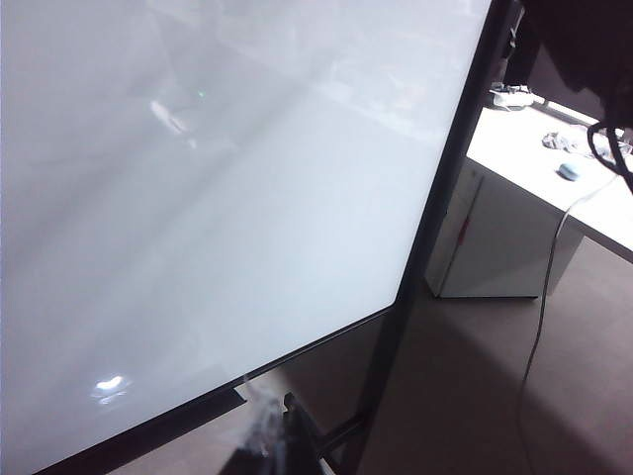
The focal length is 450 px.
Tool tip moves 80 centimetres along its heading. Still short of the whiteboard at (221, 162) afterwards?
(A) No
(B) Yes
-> (A)
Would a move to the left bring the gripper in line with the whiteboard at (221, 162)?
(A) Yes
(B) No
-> (A)
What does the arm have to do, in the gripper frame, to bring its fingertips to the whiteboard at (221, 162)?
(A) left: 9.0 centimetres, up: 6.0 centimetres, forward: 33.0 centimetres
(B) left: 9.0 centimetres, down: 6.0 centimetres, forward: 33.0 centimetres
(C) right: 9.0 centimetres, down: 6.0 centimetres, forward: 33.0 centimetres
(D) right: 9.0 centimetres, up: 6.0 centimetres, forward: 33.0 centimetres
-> (B)
